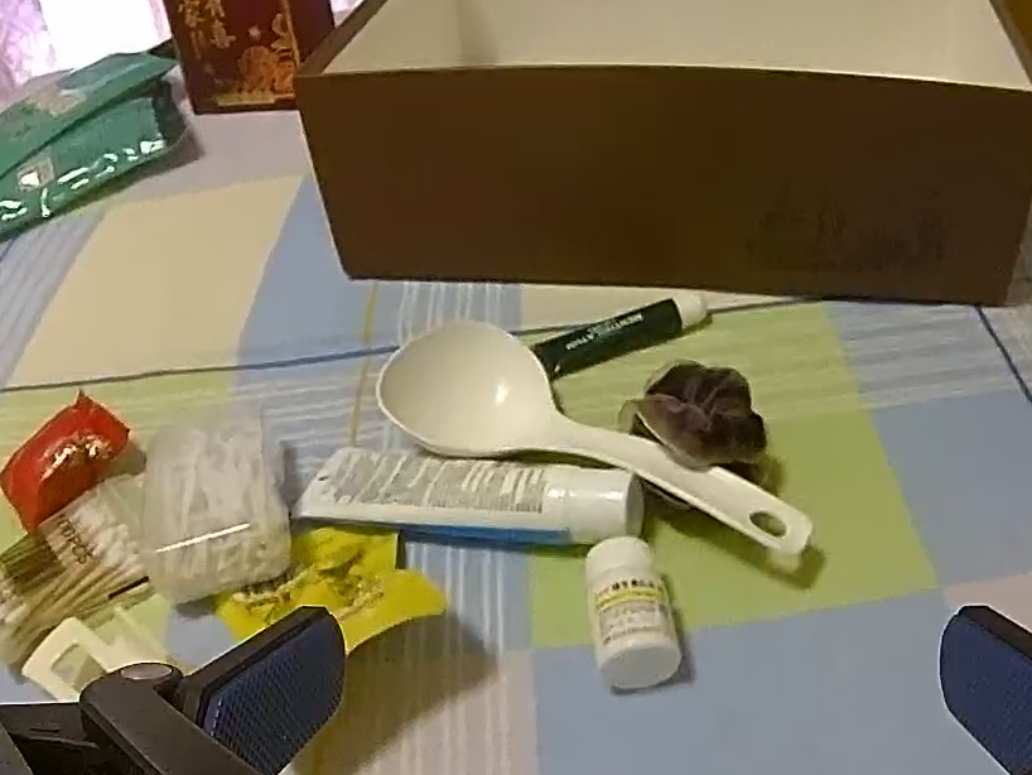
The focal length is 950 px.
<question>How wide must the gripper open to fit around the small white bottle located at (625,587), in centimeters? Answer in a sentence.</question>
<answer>The real width of the small white bottle located at (625,587) is roughly 2.6 centimeters.</answer>
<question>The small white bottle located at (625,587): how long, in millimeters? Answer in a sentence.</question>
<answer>The longest side of the small white bottle located at (625,587) is approximately 52 millimeters.</answer>
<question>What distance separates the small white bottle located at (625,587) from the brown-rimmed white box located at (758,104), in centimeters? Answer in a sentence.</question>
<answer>From the small white bottle located at (625,587) to the brown-rimmed white box located at (758,104) it is 20.7 centimeters.</answer>
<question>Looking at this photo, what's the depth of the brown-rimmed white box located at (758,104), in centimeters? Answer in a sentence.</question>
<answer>The brown-rimmed white box located at (758,104) has a depth from the camera of 38.2 centimeters.</answer>
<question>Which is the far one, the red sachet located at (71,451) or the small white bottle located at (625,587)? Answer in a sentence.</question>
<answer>Looking at the red sachet located at (71,451) and the small white bottle located at (625,587), the one further back is the red sachet.</answer>
